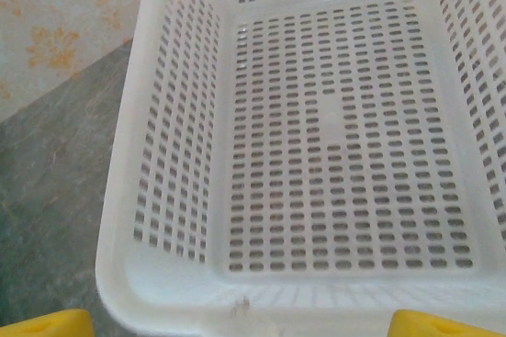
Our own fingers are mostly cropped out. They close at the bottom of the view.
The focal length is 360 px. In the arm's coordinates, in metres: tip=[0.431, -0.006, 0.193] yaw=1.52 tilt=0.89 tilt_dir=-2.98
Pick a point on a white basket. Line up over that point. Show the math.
White basket: pixel (320, 169)
Spot straight below the gripper: (281, 335)
Offset right in the image ~ 0.023 m
Offset up in the image ~ 0.127 m
Image right, in the arm's axes = (cos(yaw), sin(yaw)) = (cos(1.52), sin(1.52)) = (0.051, 0.999)
Image up, in the arm's axes = (-sin(yaw), cos(yaw)) = (-0.999, 0.051)
Move = offset right * image right + offset up * image up = 0.023 * (0.051, 0.999) + 0.127 * (-0.999, 0.051) = (-0.126, 0.029) m
Goal = tip + move = (0.431, -0.006) + (-0.126, 0.029) = (0.305, 0.023) m
Distance to move = sqrt((-0.126)**2 + 0.029**2) = 0.129 m
Lined up before moving (within 0.02 m)? 0.129 >= 0.02, so no
